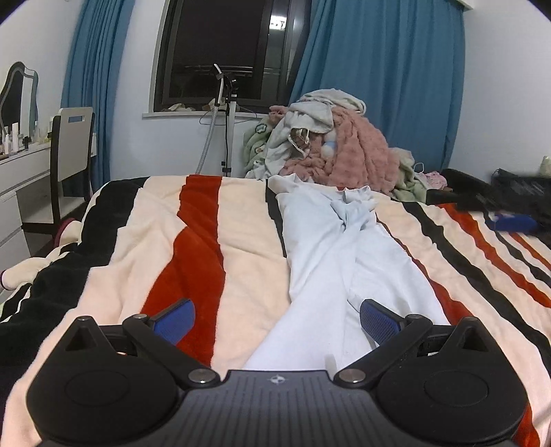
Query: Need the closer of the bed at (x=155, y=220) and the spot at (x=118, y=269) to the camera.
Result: the spot at (x=118, y=269)
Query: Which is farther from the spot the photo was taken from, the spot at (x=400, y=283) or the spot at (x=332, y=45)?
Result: the spot at (x=332, y=45)
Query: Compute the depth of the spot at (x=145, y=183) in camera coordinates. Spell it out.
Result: sixty centimetres
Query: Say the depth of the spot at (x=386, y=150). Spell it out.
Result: one hundred twenty-six centimetres
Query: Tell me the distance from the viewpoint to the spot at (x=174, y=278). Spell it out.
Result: twenty-nine centimetres
